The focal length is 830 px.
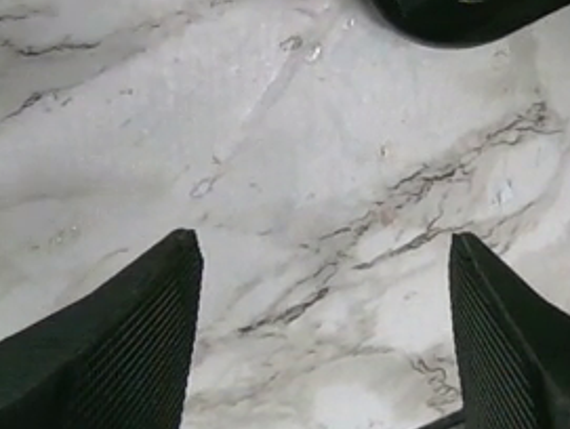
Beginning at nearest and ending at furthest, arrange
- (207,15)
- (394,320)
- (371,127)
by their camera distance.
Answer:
1. (207,15)
2. (371,127)
3. (394,320)

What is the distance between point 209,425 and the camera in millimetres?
252

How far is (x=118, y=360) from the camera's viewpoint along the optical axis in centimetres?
10.1

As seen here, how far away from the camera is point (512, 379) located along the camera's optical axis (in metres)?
0.090

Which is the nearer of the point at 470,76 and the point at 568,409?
the point at 568,409

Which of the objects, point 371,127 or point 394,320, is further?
point 394,320

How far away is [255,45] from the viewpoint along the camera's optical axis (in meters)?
0.209

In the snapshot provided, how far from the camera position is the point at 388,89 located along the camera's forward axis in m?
0.236

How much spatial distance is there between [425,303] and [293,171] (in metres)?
0.079

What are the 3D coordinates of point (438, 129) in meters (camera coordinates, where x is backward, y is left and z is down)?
(-0.251, -0.048, -0.026)

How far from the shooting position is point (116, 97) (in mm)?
197

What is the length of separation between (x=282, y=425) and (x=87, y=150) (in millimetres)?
117

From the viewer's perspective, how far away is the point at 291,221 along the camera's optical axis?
23.7cm

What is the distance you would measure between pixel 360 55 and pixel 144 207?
2.82 inches

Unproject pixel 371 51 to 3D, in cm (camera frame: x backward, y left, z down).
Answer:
(-22.7, -2.4, -4.6)

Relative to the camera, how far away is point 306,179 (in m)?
0.234

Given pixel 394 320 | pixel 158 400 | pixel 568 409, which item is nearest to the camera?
pixel 568 409

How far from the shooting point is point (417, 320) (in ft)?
0.922

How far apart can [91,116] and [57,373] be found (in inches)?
4.58

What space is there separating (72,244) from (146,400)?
10.1 cm

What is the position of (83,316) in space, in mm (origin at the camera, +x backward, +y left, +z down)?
(-107, 25, 12)

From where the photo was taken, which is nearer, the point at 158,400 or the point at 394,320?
the point at 158,400

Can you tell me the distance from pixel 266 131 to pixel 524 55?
95 millimetres
